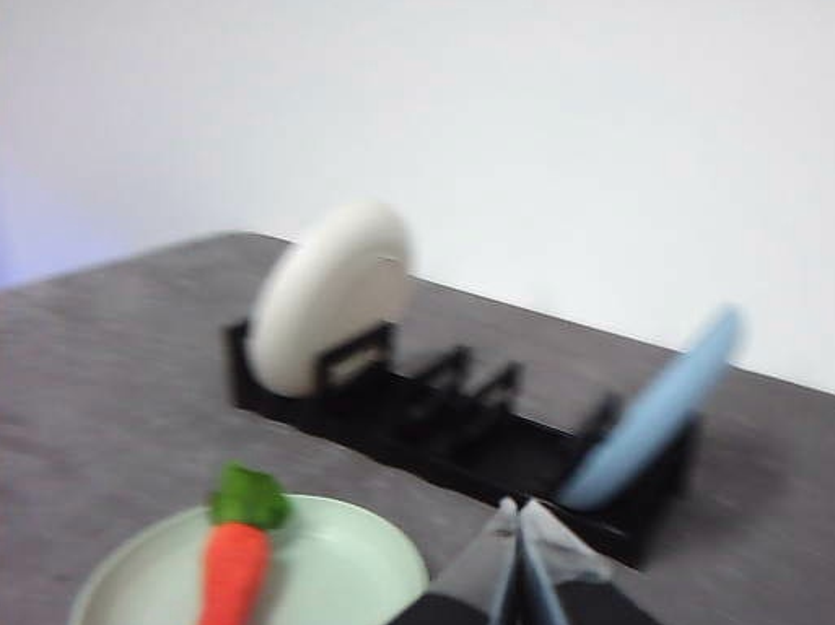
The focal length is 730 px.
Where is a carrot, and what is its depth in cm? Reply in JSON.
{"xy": [249, 503], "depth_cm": 47.9}
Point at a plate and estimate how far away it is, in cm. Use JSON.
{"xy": [347, 572], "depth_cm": 49.4}
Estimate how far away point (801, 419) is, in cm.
74.8
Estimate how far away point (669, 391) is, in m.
0.450
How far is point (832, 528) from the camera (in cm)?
58.8
